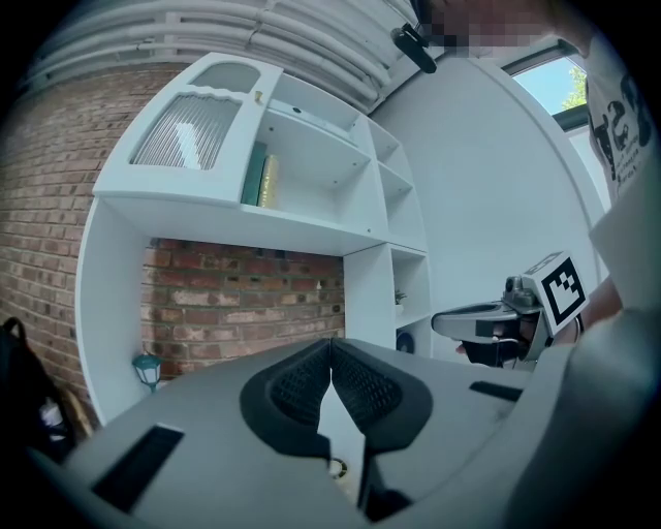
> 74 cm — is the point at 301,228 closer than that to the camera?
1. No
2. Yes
2
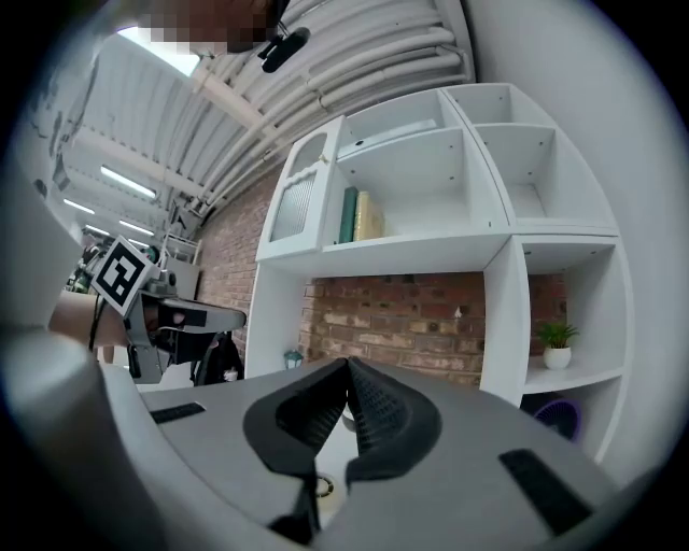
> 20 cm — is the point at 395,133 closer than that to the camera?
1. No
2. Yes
1
